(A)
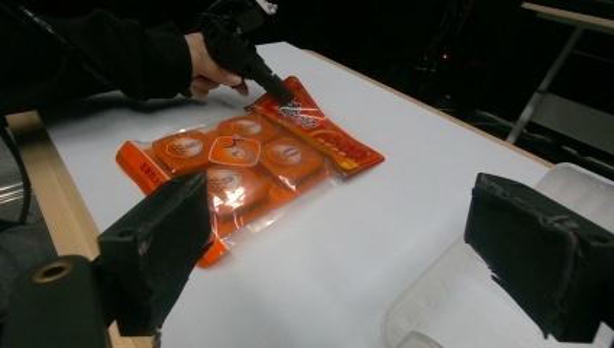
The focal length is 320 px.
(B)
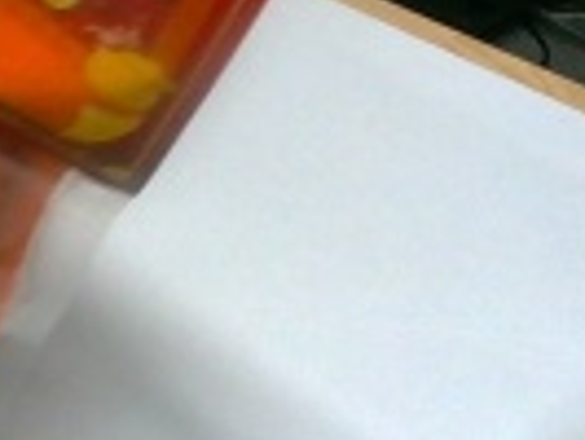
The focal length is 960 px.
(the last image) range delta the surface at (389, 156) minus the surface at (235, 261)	8.2 centimeters
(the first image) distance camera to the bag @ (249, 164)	31.9 centimeters
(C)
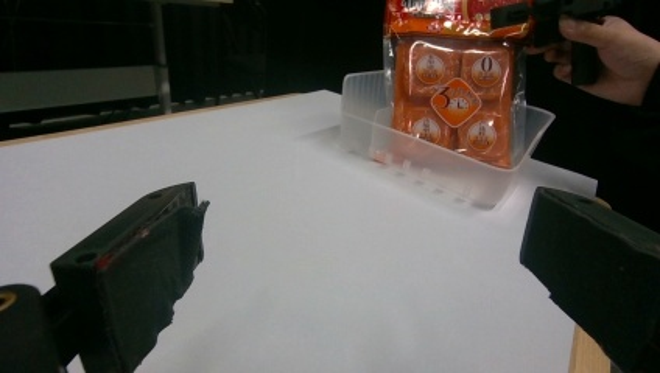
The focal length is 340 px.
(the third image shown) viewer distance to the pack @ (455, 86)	41.3 centimeters
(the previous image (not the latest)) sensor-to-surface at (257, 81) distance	54.4 centimeters
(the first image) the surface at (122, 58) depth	34.3 centimeters
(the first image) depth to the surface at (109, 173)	31.9 centimeters
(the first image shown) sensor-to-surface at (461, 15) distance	190.5 centimeters
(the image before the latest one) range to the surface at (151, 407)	34.9 centimeters
